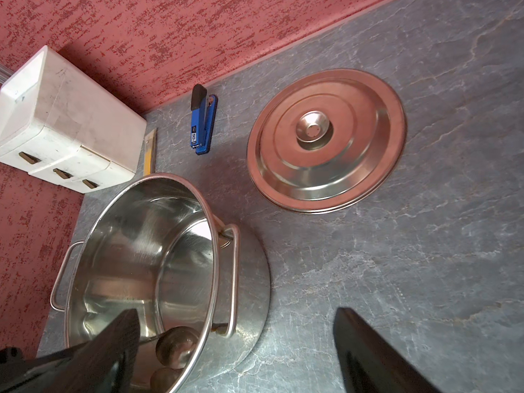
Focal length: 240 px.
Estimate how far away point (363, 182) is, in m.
0.355
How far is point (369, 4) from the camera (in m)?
0.469
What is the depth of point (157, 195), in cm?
39.3
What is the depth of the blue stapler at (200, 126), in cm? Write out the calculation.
Physical span ~ 14.9 cm
Opposite edges: (197, 154), (205, 89)
Apparent span = sqrt((205 - 197)**2 + (154 - 89)**2) = 65 px
Distance from the camera = focal length * physical span / apparent span = 240 * 14.9 / 65 = 55.0 cm
